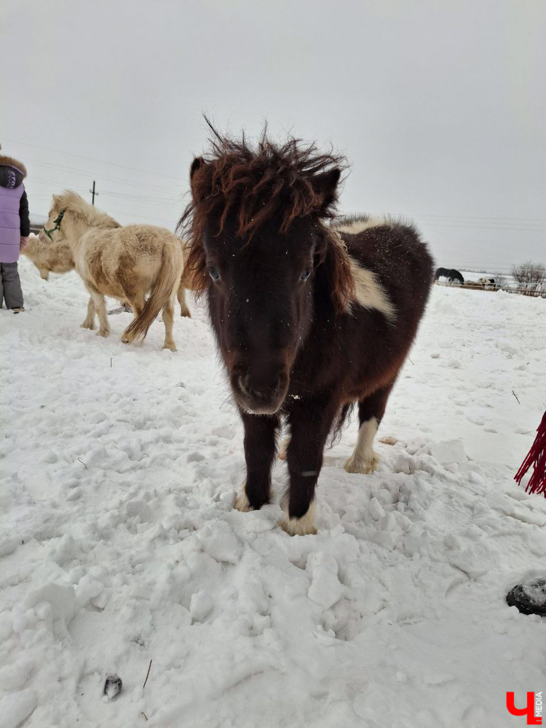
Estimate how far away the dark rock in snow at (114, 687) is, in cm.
71.9
